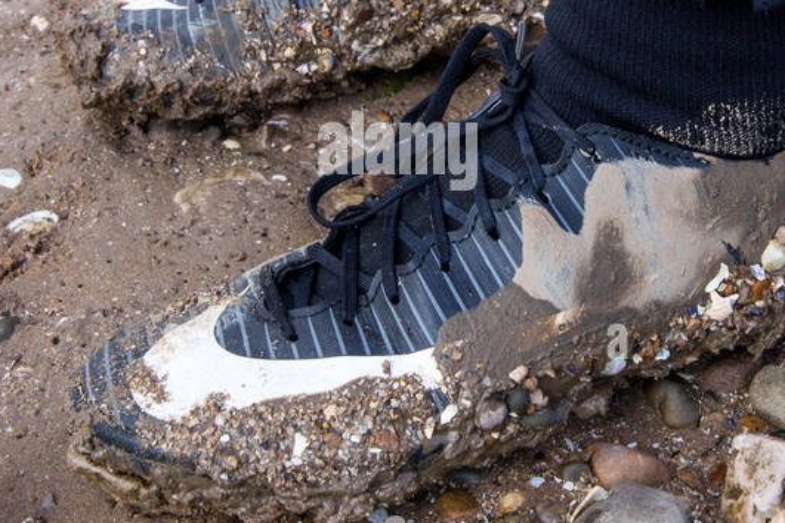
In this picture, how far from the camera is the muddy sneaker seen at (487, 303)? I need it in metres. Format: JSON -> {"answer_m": 0.475}
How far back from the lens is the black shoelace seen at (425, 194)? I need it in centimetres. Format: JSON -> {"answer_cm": 50.4}
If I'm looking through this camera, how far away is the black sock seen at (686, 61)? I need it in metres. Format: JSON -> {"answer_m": 0.464}
